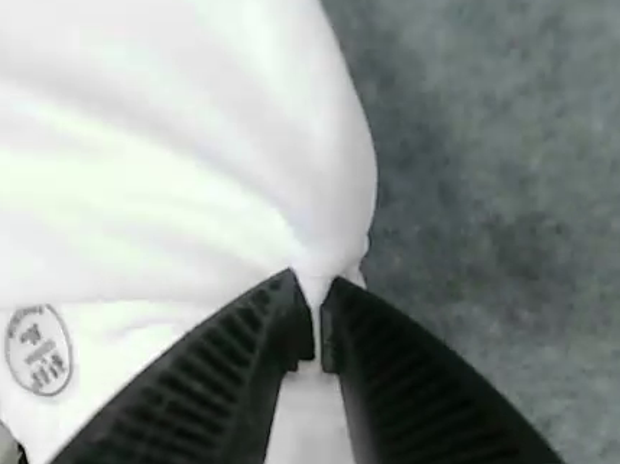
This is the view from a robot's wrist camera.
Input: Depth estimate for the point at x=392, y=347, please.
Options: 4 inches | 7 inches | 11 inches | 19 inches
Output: 4 inches
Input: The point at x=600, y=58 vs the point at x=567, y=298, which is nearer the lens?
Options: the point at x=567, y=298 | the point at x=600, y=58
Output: the point at x=600, y=58
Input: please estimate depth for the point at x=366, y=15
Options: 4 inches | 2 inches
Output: 4 inches
